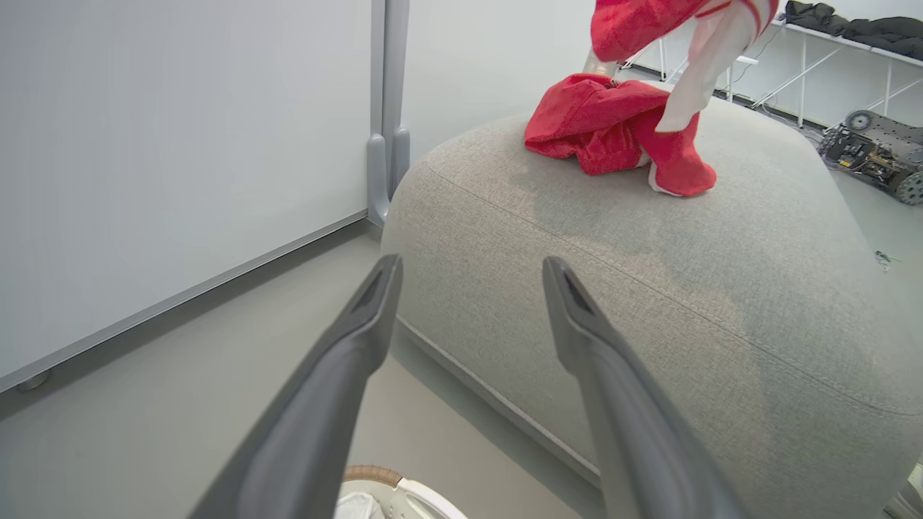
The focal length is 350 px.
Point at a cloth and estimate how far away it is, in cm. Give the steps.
Pixel: (597, 114)
Edges: (537, 109), (694, 147)
Span in pixels = √((694 − 537)² + (147 − 109)²) = 162 px
Physical span ≈ 16.9 cm
Depth = focal length × physical span ÷ span in pixels = 350 × 16.9 ÷ 162 = 36.5 cm
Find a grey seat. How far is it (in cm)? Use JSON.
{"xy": [729, 274], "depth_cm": 29.7}
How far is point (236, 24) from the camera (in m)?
0.404
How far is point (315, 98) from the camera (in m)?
0.536
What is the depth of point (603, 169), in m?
0.376
